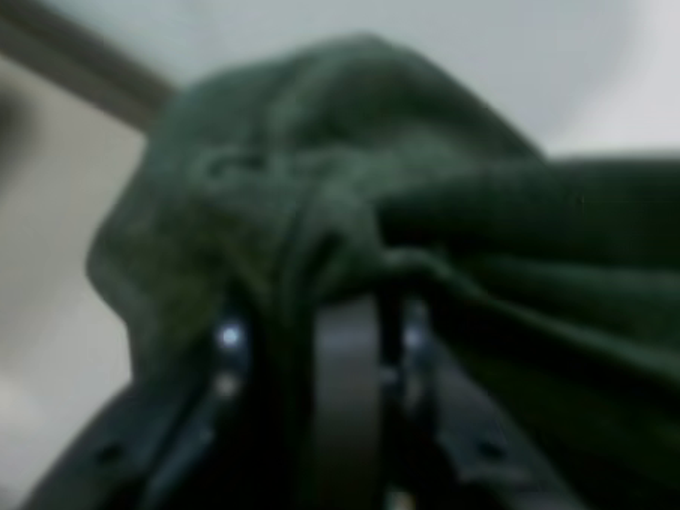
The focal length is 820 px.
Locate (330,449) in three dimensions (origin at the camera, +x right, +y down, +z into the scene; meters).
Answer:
(-0.001, 0.023, 0.094)

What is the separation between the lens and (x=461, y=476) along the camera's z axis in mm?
80

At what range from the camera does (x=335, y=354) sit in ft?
0.318

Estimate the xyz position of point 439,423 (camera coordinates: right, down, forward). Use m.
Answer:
(0.011, 0.019, 0.088)

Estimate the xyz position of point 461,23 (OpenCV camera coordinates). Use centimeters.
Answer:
(4.6, -8.8, 33.1)

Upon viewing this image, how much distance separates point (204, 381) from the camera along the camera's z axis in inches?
3.73

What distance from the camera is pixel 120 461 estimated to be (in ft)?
0.262

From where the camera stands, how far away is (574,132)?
0.982ft

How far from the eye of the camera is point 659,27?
0.291m

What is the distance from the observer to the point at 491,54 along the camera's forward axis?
32.3cm

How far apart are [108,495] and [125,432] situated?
0.038 ft

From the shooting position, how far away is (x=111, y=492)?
0.074 metres

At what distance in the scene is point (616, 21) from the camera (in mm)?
300
